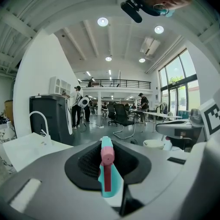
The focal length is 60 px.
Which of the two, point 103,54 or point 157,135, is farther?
point 103,54

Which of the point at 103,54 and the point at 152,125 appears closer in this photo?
the point at 152,125

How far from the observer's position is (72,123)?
77.49 inches

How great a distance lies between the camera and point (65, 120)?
0.96 m

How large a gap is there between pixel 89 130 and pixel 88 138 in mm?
556

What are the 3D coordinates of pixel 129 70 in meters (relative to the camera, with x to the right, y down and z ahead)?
(1.750, -3.457, 5.075)

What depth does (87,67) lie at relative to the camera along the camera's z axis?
496.0 centimetres

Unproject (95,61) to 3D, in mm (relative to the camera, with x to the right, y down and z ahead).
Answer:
(-1225, -4298, 4795)

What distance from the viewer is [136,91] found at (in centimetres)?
507.0

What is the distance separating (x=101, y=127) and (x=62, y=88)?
2.04 meters

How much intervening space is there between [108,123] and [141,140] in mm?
1599

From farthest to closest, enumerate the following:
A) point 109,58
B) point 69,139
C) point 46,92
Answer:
point 109,58 → point 46,92 → point 69,139

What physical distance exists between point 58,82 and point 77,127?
1720 millimetres

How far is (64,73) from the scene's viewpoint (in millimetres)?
2068

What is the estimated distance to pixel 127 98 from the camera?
6.28 meters

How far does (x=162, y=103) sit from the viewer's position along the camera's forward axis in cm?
380.2

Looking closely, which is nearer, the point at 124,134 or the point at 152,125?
the point at 124,134

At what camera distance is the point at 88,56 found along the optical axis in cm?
443.3

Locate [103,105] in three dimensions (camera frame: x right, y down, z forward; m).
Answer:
(-0.433, -0.296, 4.198)

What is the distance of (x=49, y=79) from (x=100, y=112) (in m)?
4.00

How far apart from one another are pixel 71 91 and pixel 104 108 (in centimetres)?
215.1

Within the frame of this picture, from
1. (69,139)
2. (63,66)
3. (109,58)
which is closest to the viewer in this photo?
(69,139)

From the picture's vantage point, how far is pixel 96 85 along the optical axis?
538.8cm
